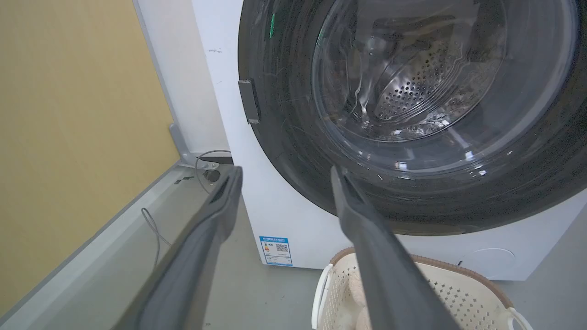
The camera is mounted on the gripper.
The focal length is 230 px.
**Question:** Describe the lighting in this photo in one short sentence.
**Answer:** The scene is lit evenly and softly, with some reflections on the glass door.

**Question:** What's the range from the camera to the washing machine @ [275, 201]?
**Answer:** 0.45 m.

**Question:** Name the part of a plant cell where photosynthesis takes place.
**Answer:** The chloroplast

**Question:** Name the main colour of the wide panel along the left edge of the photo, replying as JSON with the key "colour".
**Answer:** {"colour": "yellow"}

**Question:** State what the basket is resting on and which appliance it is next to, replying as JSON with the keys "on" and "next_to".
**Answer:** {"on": "floor", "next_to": "washing machine"}

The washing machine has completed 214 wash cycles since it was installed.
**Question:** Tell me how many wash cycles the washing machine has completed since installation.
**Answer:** 214 wash cycles

